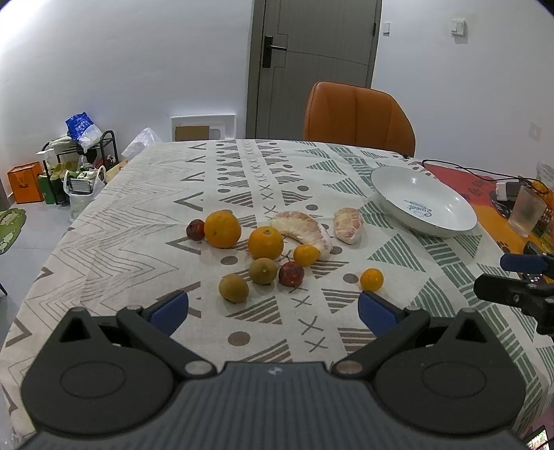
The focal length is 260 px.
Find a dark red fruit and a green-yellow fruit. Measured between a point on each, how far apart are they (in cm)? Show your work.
Dark red fruit: at (291, 274), depth ≈ 24.9 cm
Green-yellow fruit: at (233, 288), depth ≈ 22.6 cm
Difference across the image ≈ 5.4 cm
Depth difference = 24.9 - 22.6 = 2.3 cm
Distance = √(difference across the image² + depth difference²) = √(5.4² + 2.3²) = 5.9 cm
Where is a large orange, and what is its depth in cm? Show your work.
Location: (222, 227)
Edges: (222, 210), (222, 248)
Size in pixels = 248 - 210 = 38 px
Real size ≈ 4.2 cm
Distance = focal length × real size / size in pixels = 260 × 4.2 / 38 = 28.7 cm
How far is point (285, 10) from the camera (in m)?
1.230
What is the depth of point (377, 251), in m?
0.309
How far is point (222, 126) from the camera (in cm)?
166.9
